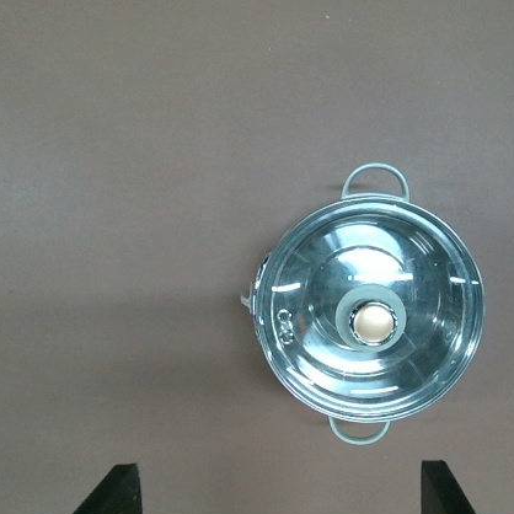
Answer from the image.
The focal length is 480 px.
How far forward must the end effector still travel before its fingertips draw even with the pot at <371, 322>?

0.290 meters

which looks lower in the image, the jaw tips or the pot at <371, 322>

The jaw tips

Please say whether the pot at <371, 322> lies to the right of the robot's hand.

Yep

